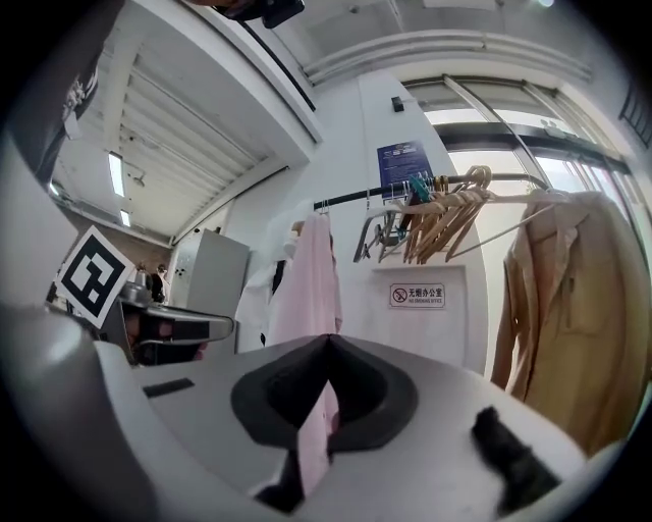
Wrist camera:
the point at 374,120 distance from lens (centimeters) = 108.8
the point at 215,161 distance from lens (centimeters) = 162.7
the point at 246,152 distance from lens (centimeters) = 156.4
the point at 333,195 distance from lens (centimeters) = 103.4
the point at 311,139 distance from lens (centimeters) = 137.5
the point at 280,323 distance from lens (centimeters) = 24.4
